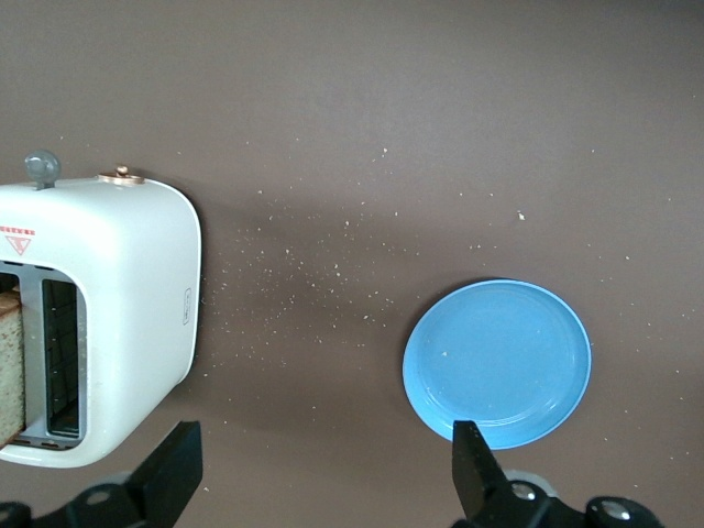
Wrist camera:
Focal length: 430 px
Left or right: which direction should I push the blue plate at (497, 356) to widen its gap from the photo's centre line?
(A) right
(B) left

A

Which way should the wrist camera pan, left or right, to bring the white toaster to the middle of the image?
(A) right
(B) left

B

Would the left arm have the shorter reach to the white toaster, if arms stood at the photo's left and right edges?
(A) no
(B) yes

B

